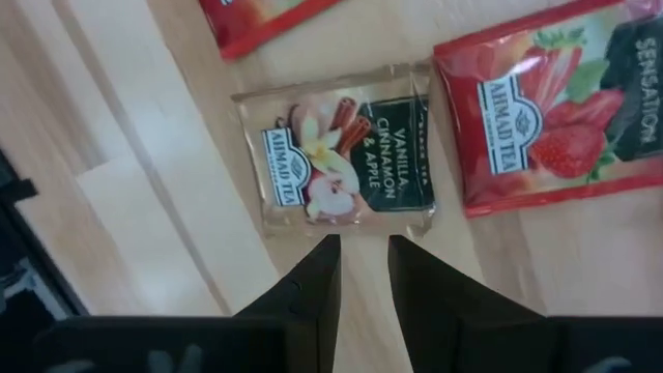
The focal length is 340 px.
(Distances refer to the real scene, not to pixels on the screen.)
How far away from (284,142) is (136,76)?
0.075 m

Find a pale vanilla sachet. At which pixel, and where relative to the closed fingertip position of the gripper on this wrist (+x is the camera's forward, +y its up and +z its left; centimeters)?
(347, 155), offset (2.2, 3.1, 0.5)

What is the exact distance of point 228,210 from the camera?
0.525 ft

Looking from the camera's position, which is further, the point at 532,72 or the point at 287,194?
the point at 287,194

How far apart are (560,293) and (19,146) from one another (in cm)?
27.0

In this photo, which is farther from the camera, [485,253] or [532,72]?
[485,253]

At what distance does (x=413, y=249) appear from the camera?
9.3 cm

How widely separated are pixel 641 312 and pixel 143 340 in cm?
17.1

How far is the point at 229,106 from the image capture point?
142 millimetres

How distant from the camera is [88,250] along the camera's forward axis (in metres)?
0.192

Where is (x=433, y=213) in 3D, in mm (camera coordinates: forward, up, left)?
(136, -11, -41)

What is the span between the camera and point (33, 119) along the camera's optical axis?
169 mm

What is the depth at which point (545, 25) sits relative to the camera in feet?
0.345

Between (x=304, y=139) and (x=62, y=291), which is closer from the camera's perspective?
(x=304, y=139)

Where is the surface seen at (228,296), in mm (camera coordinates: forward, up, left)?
(178, -58, 55)

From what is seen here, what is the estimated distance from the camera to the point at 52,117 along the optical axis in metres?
0.166

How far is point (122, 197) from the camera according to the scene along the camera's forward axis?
0.173m

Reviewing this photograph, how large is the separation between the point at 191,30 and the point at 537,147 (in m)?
0.138
